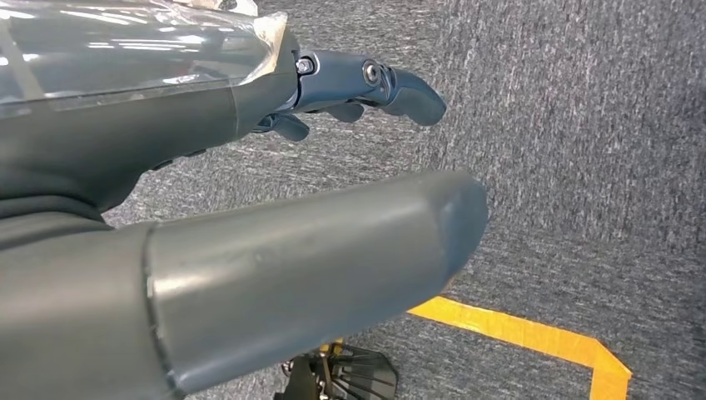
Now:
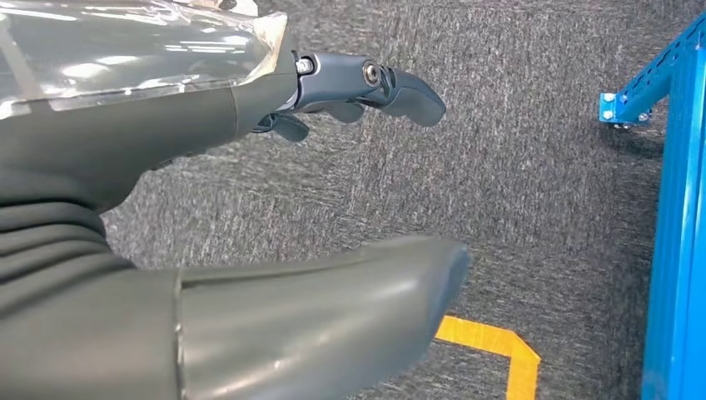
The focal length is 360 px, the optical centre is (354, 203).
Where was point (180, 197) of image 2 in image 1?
[246, 192]
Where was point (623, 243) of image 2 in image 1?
out of view
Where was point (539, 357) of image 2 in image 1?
[629, 372]
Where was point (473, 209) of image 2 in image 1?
[546, 200]
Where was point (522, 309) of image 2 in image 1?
[607, 314]
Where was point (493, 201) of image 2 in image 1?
[571, 190]
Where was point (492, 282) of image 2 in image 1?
[569, 283]
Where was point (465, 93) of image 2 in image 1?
[538, 70]
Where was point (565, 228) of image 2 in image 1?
[666, 222]
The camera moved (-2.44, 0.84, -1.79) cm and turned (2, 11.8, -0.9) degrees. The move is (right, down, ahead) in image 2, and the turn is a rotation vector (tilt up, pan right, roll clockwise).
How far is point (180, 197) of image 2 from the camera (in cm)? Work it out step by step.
Same point in image 1: (246, 192)
Lens distortion: small
With the camera's turn undone = (246, 192) rotated by (-2, -11.8, 0.9) degrees = (159, 202)
Parallax in x = 159 − 180 = -21 px
Pixels from centre = 159 − 354 = -195 px
Depth = (focal length × move right − pixels from centre × move ahead) / parallax = (360 × (-2.44) − (-195) × (-1.79)) / (-21) = (-878.4 − 349.05) / (-21) = -1227.45 / (-21) = 58.5 cm
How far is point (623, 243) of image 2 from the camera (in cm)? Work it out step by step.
Same point in image 1: out of view, so can't triangulate
Depth ≈ 53.8 cm
